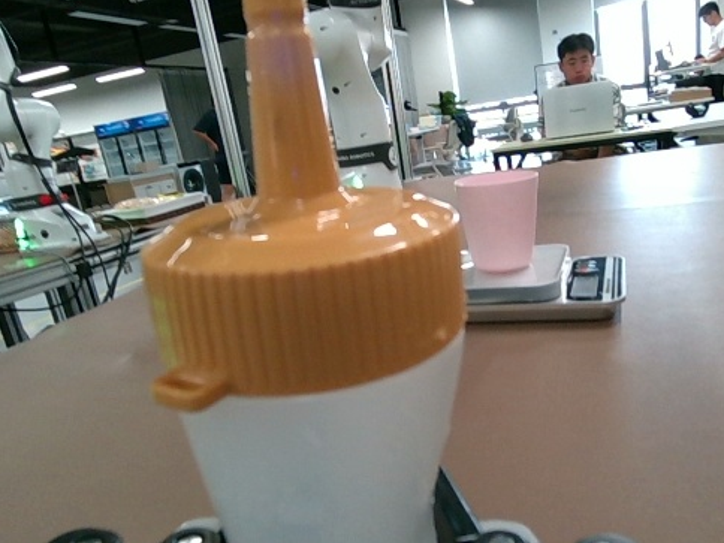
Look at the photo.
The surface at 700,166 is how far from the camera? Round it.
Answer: 1.18 meters
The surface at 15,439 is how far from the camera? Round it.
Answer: 0.45 meters
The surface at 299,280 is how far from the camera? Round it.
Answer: 0.09 meters
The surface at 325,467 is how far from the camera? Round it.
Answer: 0.10 meters
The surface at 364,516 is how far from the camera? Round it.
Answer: 0.10 meters
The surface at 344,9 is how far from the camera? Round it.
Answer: 1.06 meters
